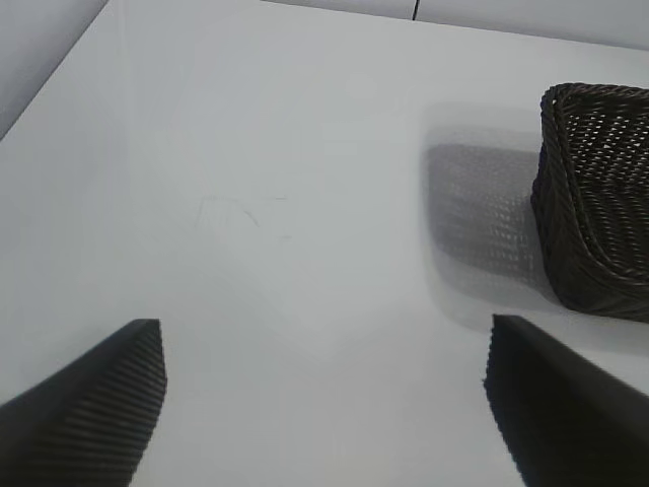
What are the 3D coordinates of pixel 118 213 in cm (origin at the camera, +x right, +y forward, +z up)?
(-17.3, 42.9, 1.4)

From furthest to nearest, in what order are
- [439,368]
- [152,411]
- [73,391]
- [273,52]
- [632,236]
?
1. [273,52]
2. [632,236]
3. [439,368]
4. [152,411]
5. [73,391]

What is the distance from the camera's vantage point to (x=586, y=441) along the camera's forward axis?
86mm

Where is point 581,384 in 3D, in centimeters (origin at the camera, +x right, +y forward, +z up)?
(4.3, 9.0, -2.6)

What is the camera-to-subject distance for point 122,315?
37.2 cm

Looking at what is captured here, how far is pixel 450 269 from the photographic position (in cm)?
42.8

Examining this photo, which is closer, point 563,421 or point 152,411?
point 563,421

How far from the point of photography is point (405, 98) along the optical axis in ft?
1.803

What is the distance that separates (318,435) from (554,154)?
0.269 m

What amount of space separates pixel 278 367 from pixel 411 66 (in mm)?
376

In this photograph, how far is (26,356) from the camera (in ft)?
1.147

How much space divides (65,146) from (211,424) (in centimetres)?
28.7

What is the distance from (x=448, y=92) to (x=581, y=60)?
18.5 centimetres

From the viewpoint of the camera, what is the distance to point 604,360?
1.281 feet

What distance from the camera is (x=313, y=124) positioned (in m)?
0.515

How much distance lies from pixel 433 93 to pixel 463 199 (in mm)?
145

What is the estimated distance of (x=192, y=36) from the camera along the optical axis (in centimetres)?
58.1

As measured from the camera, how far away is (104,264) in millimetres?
398

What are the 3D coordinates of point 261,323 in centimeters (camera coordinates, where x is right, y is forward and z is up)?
(-5.1, 38.1, -6.8)

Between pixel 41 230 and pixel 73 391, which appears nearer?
pixel 73 391

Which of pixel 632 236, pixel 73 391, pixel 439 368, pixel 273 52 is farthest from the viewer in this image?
pixel 273 52

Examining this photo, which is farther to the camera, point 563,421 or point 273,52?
point 273,52

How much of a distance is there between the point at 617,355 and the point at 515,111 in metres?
0.272
